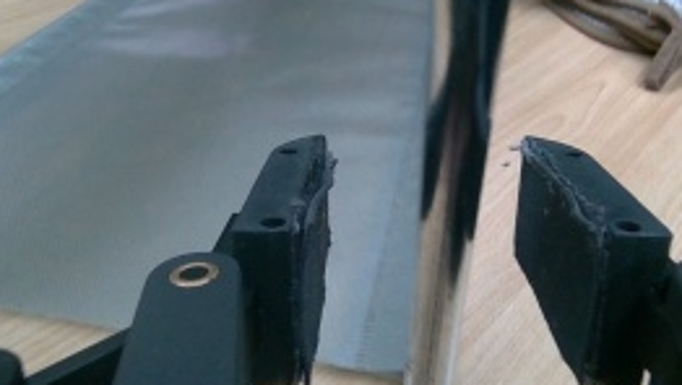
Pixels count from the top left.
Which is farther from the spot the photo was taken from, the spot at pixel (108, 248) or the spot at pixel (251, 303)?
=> The spot at pixel (108, 248).
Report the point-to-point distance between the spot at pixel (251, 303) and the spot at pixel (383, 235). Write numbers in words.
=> Fifteen centimetres.
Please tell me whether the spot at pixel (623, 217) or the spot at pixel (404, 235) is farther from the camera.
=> The spot at pixel (404, 235).
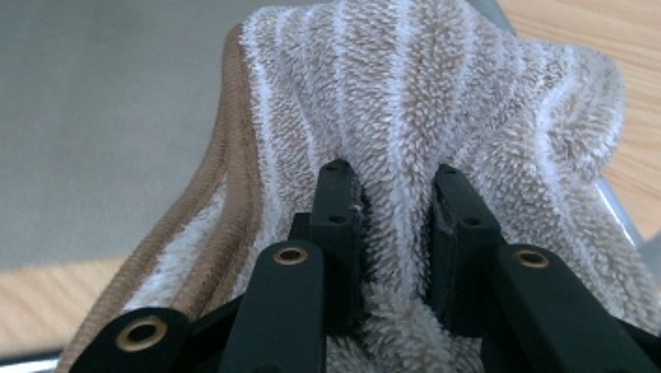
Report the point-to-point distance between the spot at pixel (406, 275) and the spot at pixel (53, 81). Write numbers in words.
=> Fifteen centimetres.
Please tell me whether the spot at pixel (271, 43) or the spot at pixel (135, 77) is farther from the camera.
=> The spot at pixel (135, 77).
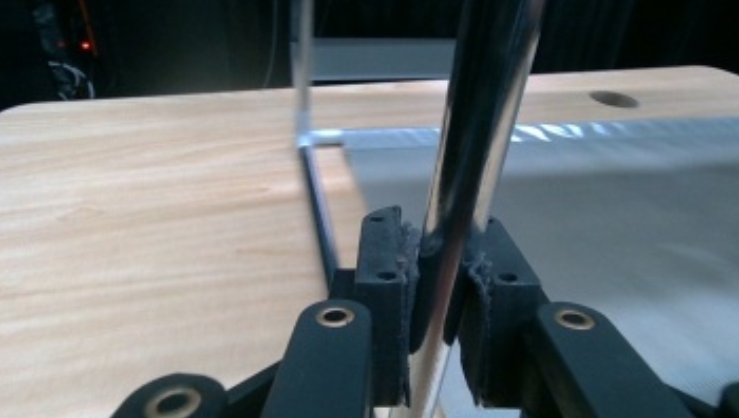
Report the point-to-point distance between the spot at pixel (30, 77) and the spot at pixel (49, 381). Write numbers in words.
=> One hundred twenty-two centimetres.
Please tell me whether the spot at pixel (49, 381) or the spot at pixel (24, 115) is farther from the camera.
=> The spot at pixel (24, 115).
